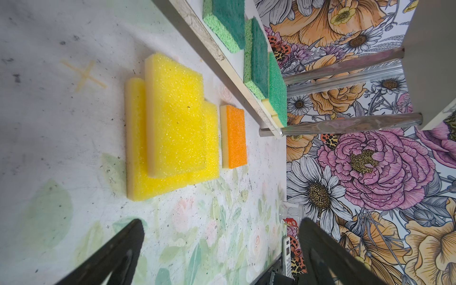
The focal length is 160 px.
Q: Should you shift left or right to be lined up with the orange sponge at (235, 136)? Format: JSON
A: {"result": "right"}
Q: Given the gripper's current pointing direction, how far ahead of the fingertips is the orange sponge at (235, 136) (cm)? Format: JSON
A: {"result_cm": 22.5}
